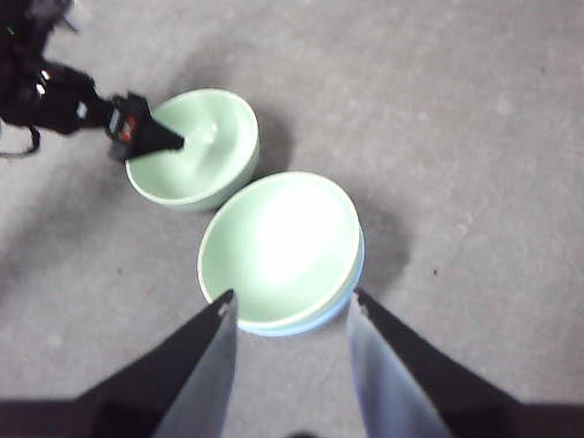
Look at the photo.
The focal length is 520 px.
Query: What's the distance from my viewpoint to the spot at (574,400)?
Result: approximately 367 millimetres
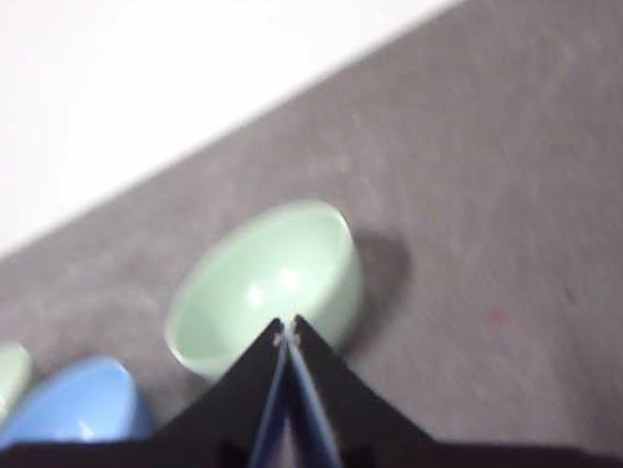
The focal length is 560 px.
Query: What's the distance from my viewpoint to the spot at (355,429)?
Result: approximately 83 millimetres
